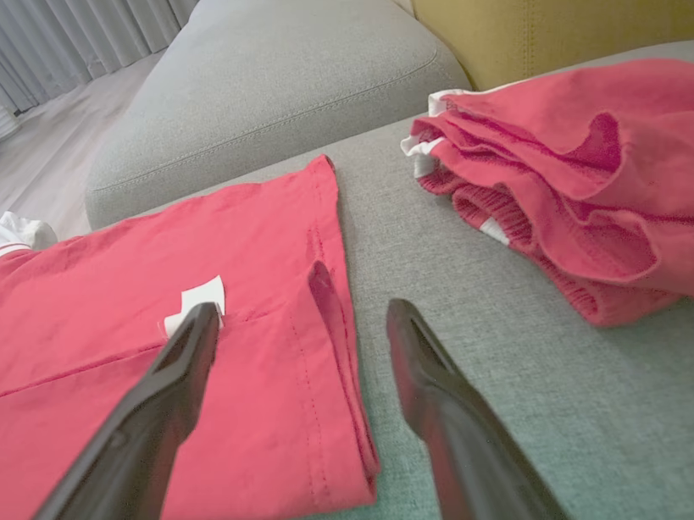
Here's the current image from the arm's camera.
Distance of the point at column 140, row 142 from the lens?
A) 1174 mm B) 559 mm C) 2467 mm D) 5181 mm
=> B
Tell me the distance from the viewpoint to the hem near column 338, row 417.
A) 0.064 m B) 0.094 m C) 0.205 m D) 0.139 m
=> D
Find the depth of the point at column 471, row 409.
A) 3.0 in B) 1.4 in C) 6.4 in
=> A
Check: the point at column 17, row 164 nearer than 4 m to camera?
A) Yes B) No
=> A
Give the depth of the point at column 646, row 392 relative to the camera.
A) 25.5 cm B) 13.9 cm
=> B
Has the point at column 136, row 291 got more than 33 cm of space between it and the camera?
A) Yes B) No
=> B
